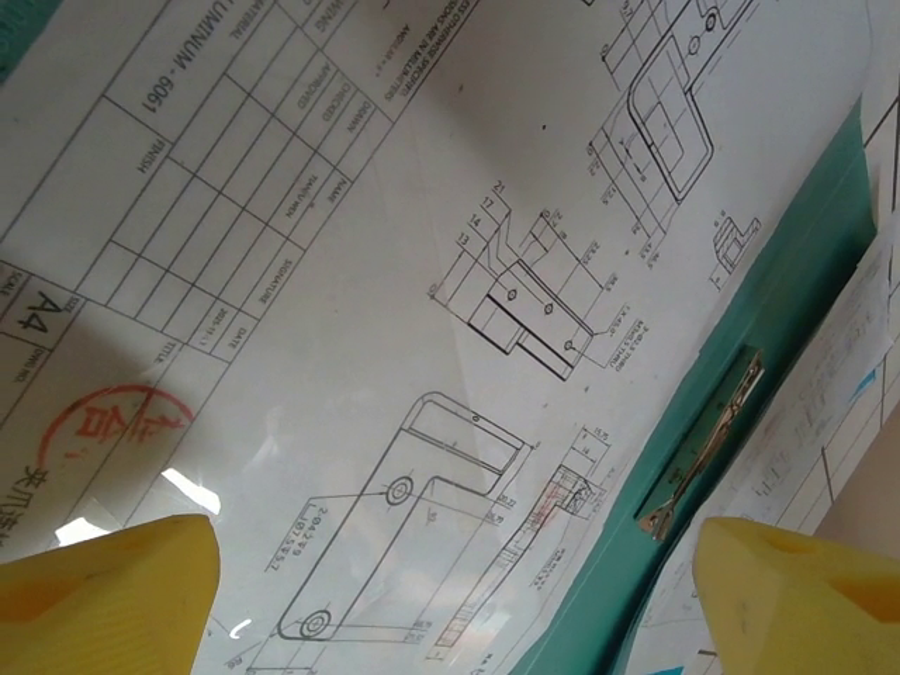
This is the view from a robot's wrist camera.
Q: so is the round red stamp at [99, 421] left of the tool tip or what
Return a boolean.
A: True
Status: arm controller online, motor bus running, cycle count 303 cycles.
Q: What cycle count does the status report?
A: 303 cycles
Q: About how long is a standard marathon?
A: About 42.2 kilometres
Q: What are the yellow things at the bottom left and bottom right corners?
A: The gripper's fingers
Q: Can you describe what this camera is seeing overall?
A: The view shows a printed technical drawing under a shiny, clear cover, with several part outlines, dimensions and a title block. A green strip with a metal clip runs along the right side, with more papers beyond it. Two yellow gripper fingers reach in from the bottom corners.
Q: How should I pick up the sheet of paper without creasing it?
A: Lift it gently by the edges.
